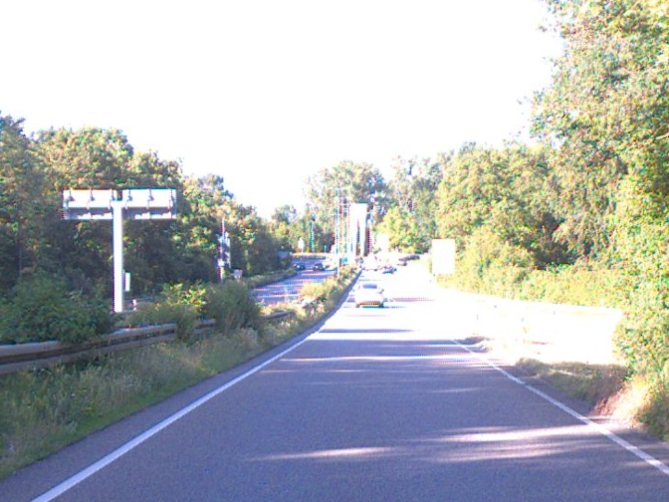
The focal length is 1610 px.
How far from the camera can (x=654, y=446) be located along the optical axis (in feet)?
54.7

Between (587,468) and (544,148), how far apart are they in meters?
16.3

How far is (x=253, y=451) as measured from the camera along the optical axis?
1574 centimetres

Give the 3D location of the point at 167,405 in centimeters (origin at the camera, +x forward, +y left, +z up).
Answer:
(2170, 224, -199)

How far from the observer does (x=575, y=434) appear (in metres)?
18.2

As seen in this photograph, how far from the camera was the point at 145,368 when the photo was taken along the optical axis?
2471cm

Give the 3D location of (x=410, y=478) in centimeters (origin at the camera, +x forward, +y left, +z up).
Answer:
(1356, -65, -184)

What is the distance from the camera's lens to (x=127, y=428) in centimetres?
1809

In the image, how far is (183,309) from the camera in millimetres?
32403

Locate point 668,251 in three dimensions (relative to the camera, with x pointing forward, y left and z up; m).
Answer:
(35.97, -7.51, -0.02)

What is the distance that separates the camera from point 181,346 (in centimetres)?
3021

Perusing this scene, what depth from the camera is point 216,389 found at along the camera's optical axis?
2550cm

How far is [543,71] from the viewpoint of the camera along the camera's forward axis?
2896 cm
